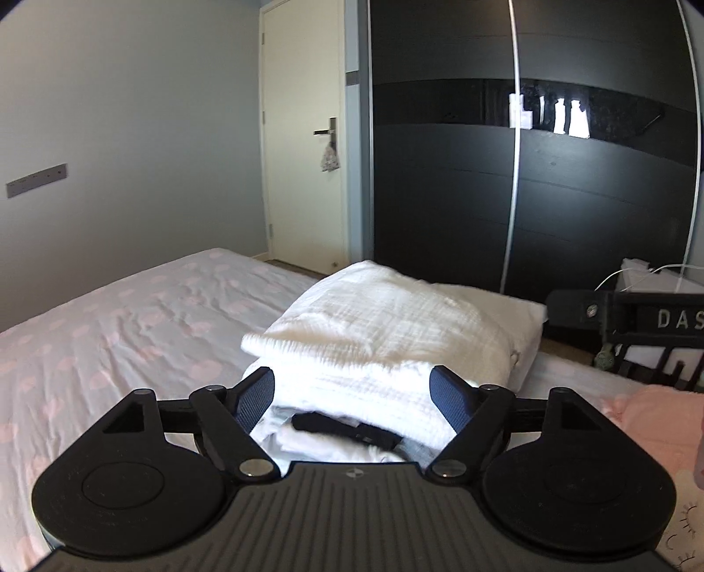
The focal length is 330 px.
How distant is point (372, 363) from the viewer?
10.83 inches

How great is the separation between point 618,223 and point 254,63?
2.401 metres

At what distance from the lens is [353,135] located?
1.699 meters

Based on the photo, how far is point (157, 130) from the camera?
1502 mm

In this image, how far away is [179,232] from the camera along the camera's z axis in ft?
5.931

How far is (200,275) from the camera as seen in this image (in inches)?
41.13

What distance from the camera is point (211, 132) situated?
1.771 meters

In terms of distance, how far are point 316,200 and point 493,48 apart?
1384 millimetres

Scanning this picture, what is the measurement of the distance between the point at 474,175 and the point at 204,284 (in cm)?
127.9

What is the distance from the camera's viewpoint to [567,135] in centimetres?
107.8

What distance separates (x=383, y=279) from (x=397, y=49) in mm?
1606

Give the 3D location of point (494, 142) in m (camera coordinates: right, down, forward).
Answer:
(0.640, -0.702, 1.308)

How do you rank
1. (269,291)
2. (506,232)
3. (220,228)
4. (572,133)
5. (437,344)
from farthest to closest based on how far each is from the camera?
(220,228), (506,232), (572,133), (269,291), (437,344)

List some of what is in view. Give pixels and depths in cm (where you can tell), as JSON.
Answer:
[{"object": "pink fabric", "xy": [651, 422]}, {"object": "folded white crinkled garment", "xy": [387, 334], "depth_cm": 32.5}, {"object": "white door", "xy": [308, 154], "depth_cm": 190.4}, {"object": "bed sheet", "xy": [132, 334], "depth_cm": 67.7}, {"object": "dark wardrobe", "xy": [528, 198], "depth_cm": 130.8}]

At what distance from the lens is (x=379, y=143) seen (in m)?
1.680

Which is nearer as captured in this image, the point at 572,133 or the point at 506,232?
the point at 572,133

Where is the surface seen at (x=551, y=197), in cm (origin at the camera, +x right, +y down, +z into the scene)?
(87.9, -43.2, 123.9)

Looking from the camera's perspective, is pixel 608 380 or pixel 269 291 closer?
pixel 608 380
